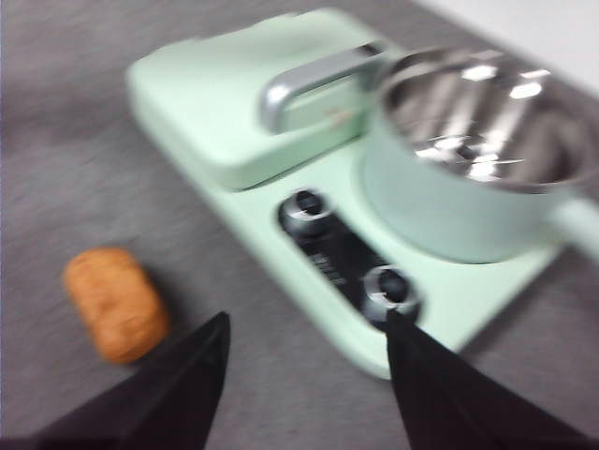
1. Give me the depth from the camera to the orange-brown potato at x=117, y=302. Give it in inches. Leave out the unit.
11.0
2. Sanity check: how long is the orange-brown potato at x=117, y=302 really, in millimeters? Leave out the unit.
86
